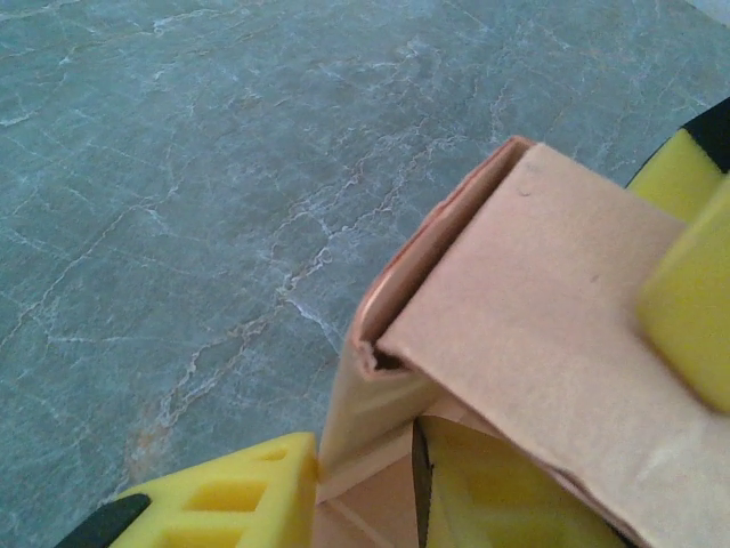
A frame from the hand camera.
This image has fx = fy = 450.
Q1. Report the depth value at the paper box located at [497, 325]. I need it in mm.
A1. About 55 millimeters

Q2. Looking through the gripper camera, what's the vertical distance between the gripper's aim line and the paper box? I need it in mm.
A2. 42 millimeters up

